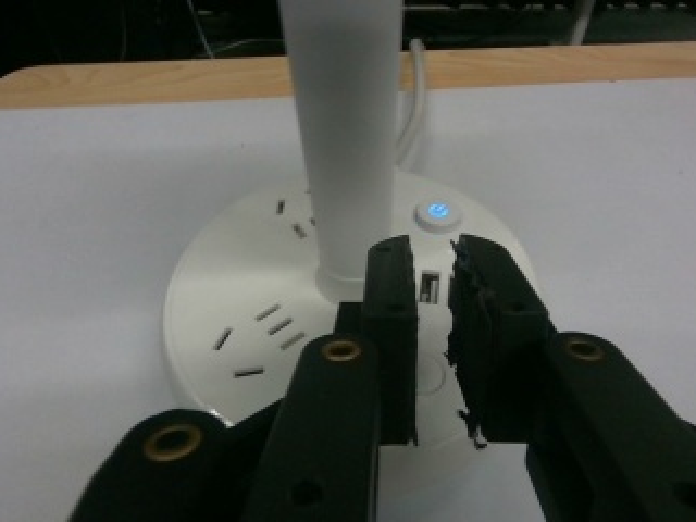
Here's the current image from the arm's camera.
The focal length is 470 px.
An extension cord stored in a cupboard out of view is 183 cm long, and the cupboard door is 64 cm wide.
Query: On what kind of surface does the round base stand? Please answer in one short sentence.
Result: It stands on a white tabletop with a wood-coloured edge.
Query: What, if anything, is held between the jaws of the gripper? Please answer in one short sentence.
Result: Nothing is held between the jaws of the gripper.
Query: Need to know the nearer one: the point at column 440, row 214 or the white upright stem at column 349, row 142.
Result: The white upright stem
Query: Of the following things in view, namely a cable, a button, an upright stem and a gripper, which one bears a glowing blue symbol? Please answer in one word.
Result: Button
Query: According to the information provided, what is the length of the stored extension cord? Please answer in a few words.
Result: 183 cm
